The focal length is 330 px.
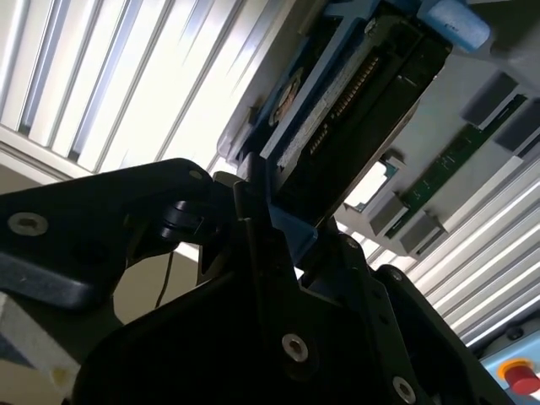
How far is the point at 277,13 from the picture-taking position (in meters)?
0.22

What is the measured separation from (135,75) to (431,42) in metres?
0.21

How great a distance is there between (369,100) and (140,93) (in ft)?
0.65

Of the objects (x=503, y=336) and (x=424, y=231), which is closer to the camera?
(x=424, y=231)

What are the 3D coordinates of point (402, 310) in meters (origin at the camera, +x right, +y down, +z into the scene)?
(0.041, 0.034, 0.103)

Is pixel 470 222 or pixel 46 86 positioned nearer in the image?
pixel 46 86

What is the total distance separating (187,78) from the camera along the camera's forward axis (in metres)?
0.24

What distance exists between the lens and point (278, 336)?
0.07 metres

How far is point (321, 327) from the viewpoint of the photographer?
78mm

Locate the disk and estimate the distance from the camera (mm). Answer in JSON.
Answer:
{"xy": [354, 94], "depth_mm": 108}

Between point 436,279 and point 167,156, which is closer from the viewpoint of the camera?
point 167,156

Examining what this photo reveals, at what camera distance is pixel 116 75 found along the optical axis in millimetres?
243

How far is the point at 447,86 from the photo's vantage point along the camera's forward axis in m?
0.24

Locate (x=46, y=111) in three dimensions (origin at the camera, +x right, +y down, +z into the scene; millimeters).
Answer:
(-174, -70, 257)

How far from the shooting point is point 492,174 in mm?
273

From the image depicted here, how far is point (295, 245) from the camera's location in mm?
117

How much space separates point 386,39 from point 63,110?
0.25 meters

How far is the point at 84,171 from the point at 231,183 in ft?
0.71
